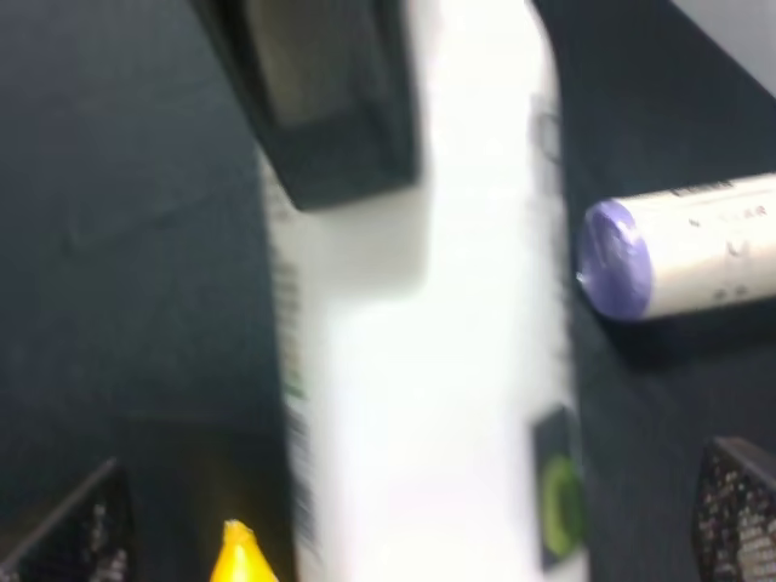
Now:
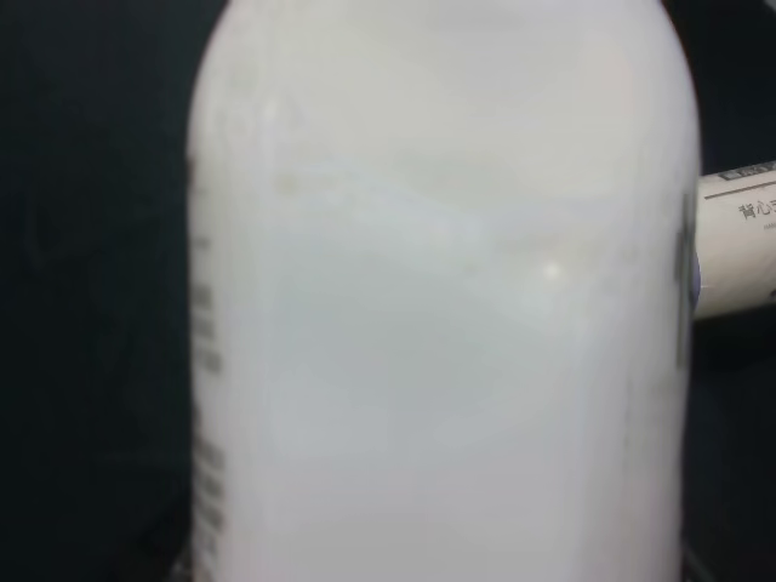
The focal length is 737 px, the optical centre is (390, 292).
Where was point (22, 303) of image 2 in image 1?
[59, 280]
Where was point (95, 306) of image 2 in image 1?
[123, 285]
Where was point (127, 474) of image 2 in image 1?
[147, 431]
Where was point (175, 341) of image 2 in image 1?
[193, 319]
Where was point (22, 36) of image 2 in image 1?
[67, 48]
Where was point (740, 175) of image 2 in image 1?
[692, 194]
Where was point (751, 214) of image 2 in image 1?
[696, 224]
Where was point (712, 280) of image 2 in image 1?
[663, 279]
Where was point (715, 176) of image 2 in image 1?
[672, 195]
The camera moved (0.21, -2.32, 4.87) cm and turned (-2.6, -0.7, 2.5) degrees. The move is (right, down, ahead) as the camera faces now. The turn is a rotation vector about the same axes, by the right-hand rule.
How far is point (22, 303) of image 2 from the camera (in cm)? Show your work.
In image 1: (59, 280)
Lens distortion: small
Corrected for the turn = (59, 280) rotated by (2.6, 0.7, -2.5) degrees = (68, 261)
Disparity in x = 68 - 22 = 46 px
Pixels from centre = 68 - 390 = -322 px
Depth = (focal length · move right - pixels from centre · move ahead) / disparity = (737 · 0.21 - (-322) · 4.87) / 46 = (154.77 - (-1568.14)) / 46 = 1722.91 / 46 = 37.5 cm
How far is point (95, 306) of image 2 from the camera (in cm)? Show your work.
In image 1: (123, 285)
Lens distortion: small
Corrected for the turn = (123, 285) rotated by (2.6, 0.7, -2.5) degrees = (132, 263)
Disparity in y = 263 - 306 = -43 px
Pixels from centre = 263 - 292 = -29 px
Depth = (focal length · move down - pixels from centre · move ahead) / disparity = (737 · (-2.32) - (-29) · 4.87) / (-43) = (-1709.84 - (-141.23)) / (-43) = -1568.61 / (-43) = 36.5 cm
